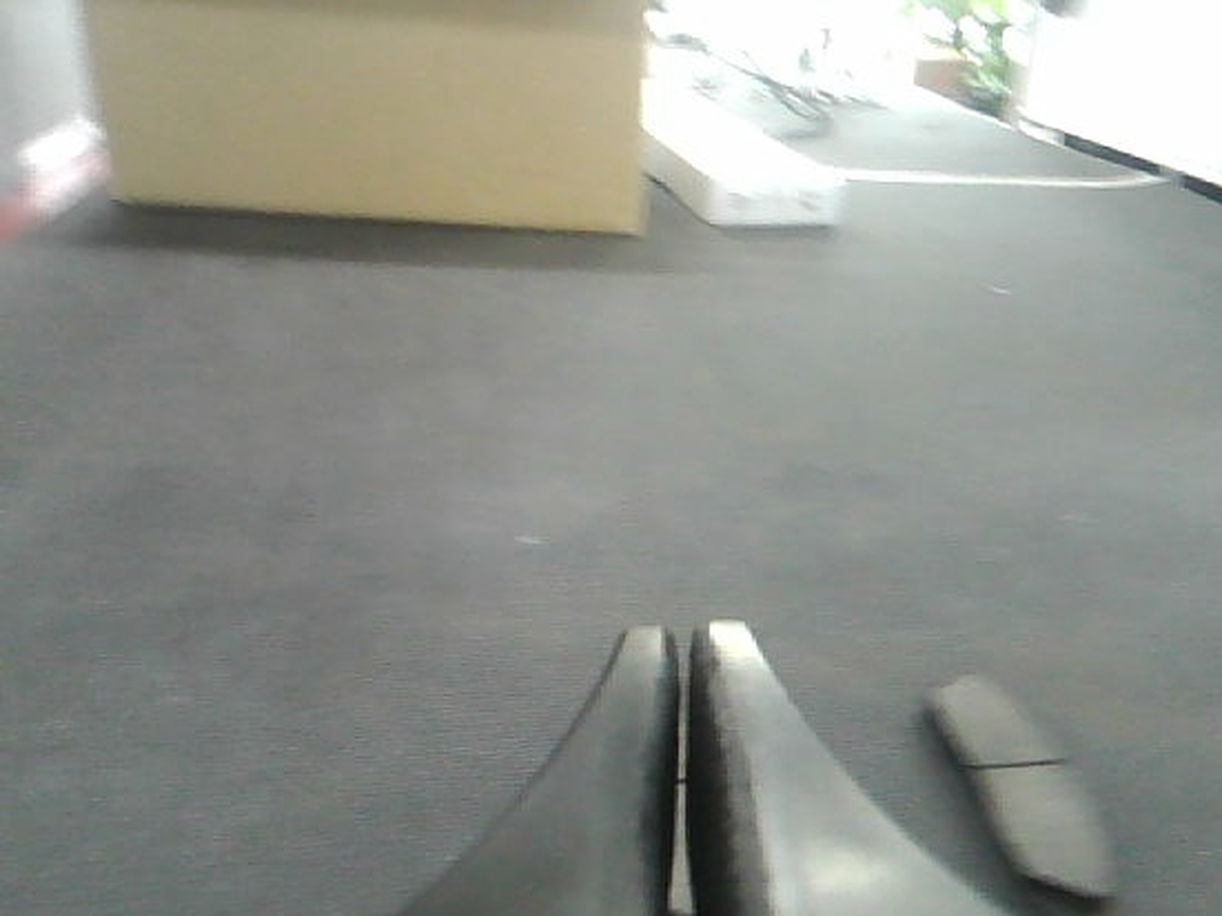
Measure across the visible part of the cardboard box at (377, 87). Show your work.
True span ~ 44.2 cm
Endpoints: (98, 87), (639, 87)
Apparent span = 639 - 98 = 541 px
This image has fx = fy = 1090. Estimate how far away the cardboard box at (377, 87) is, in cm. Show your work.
Depth = focal length * true span / apparent span = 1090 * 44.2 / 541 = 89.1 cm
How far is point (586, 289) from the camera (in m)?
0.856
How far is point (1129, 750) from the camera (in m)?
0.403
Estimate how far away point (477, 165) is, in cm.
96.7
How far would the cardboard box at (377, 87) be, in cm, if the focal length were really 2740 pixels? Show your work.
Depth = focal length * true span / apparent span = 2740 * 44.2 / 541 = 223.9 cm
